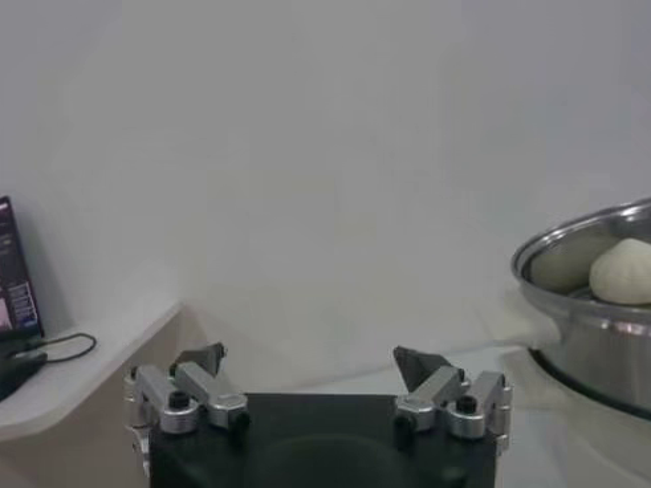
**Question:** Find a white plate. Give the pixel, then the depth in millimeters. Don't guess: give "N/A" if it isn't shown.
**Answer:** N/A

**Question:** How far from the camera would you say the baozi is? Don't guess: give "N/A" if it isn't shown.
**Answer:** 414 mm

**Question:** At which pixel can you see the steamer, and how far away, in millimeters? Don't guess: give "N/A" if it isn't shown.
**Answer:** (x=610, y=332), 287 mm

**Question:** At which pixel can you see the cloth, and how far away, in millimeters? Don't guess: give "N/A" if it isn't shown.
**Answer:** N/A

